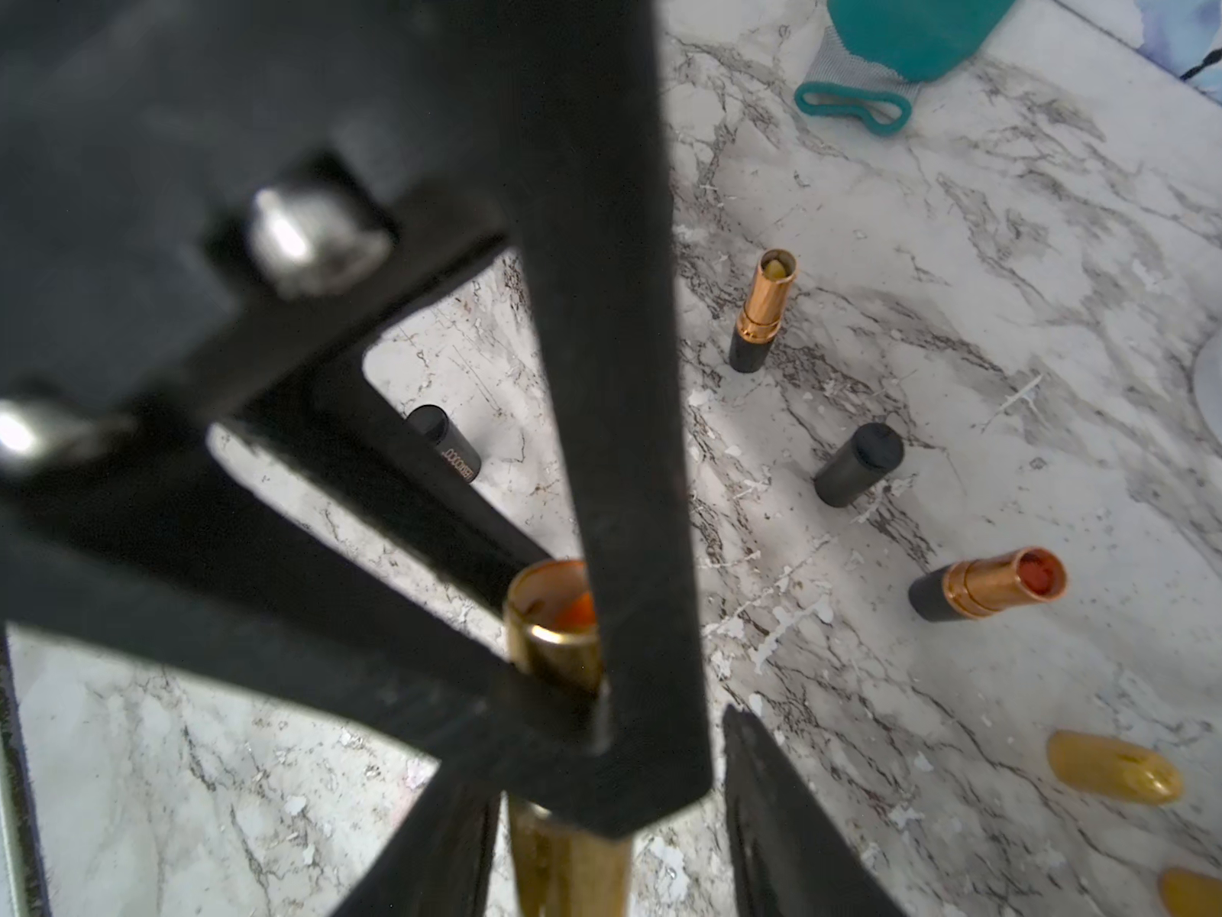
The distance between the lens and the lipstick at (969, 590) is 18.4 cm.
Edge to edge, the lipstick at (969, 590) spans 1.9 cm.
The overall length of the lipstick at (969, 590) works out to 6.0 cm.
